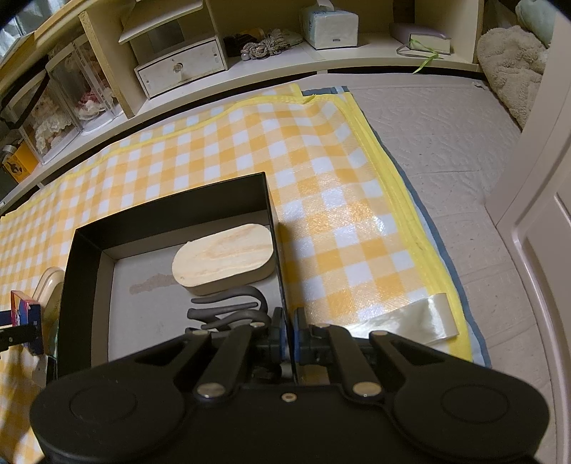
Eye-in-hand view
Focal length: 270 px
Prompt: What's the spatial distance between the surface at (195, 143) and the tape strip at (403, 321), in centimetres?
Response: 31.0

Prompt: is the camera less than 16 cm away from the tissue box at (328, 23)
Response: no

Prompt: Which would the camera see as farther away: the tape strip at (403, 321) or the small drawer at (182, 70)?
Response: small drawer

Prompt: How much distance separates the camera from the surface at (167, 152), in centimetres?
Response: 31.4

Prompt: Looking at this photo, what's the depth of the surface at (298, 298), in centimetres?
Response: 21.0

